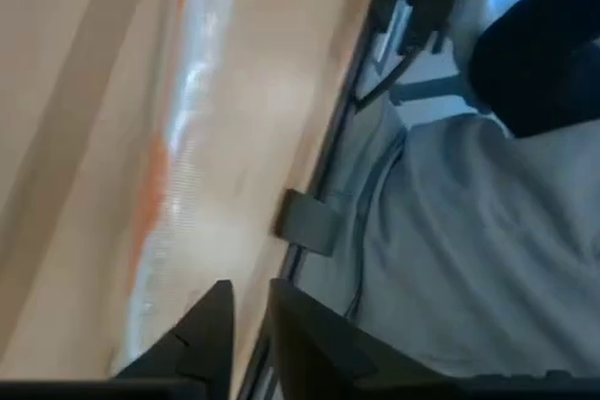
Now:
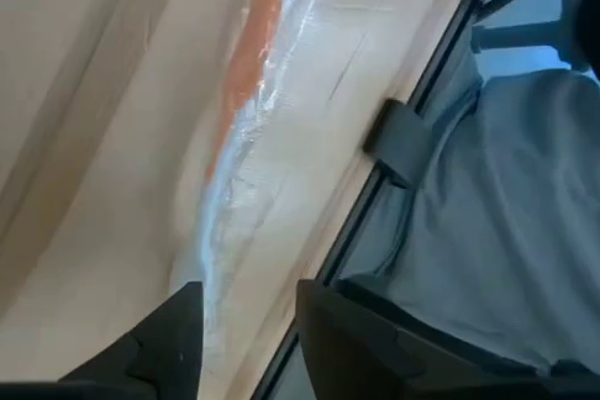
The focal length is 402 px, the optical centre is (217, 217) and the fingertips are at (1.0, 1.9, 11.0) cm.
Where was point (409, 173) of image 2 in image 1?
[321, 246]
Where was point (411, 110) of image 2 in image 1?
[311, 197]
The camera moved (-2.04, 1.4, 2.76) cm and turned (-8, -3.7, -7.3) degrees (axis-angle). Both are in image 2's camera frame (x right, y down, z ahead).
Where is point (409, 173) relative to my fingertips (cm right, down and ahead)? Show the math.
Match in image 1: (321, 246)
Lens distortion: small
Without the rotation = (321, 246) rotated by (8, 3.7, 7.3) degrees = (348, 205)
Disparity in x = 348 - 409 = -61 px
Pixels from centre = 348 - 217 = 131 px
Depth = (focal length · move right - pixels from centre · move ahead) / disparity = (402 · (-2.04) - 131 · 2.76) / (-61) = (-820.08 - 361.56) / (-61) = -1181.64 / (-61) = 19.4 cm
Right of the camera = (x - centre x) · depth / focal length = (409 - 217) · 19.4 / 402 = 9.3 cm
Down from the camera = (y - centre y) · depth / focal length = (173 - 217) · 19.4 / 402 = -2.1 cm
Offset = (right, down, depth) - fingertips = (9.3, -2.1, 19.4) - (1.0, 1.9, 11.0) = (8.3, -4.0, 8.4) cm
Between the fingers? no
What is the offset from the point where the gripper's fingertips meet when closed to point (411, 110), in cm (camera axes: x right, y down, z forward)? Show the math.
Match in image 1: (311, 197)
Lens distortion: small
Without the rotation = (311, 197) rotated by (8, 3.7, 7.3) degrees = (346, 154)
Disparity in x = 346 - 411 = -65 px
Pixels from centre = 346 - 217 = 129 px
Depth = (focal length · move right - pixels from centre · move ahead) / disparity = (402 · (-2.04) - 129 · 2.76) / (-65) = (-820.08 - 356.04) / (-65) = -1176.12 / (-65) = 18.1 cm
Right of the camera = (x - centre x) · depth / focal length = (411 - 217) · 18.1 / 402 = 8.7 cm
Down from the camera = (y - centre y) · depth / focal length = (110 - 217) · 18.1 / 402 = -4.8 cm
Offset = (right, down, depth) - fingertips = (8.7, -4.8, 18.1) - (1.0, 1.9, 11.0) = (7.7, -6.7, 7.1) cm
Between the fingers? no
